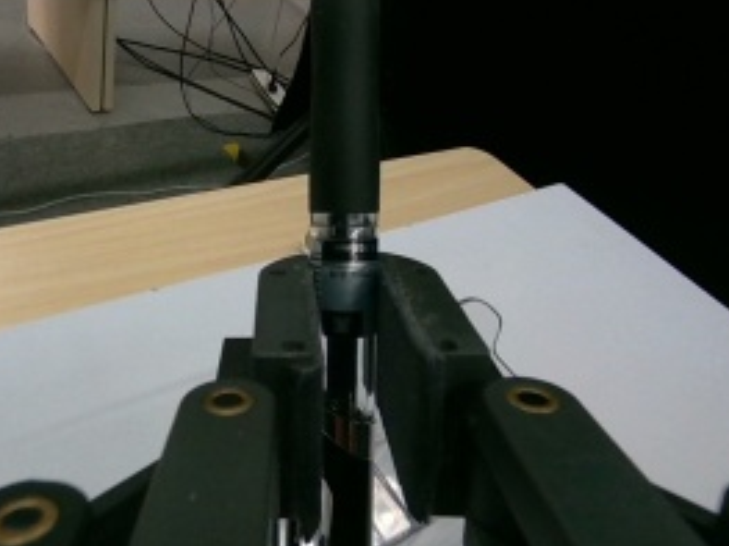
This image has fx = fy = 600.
How far does the camera sit from the surface at (145, 178) (millimetres)? Roughly is fine. Roughly 1481mm from the viewpoint.
The spot at (345, 109) and the surface at (616, 372): which is further from the camera? The surface at (616, 372), I'd say.
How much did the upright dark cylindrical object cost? Can't tell from the photo
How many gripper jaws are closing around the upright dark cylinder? Two
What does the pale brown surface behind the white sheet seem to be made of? Wood or wood laminate
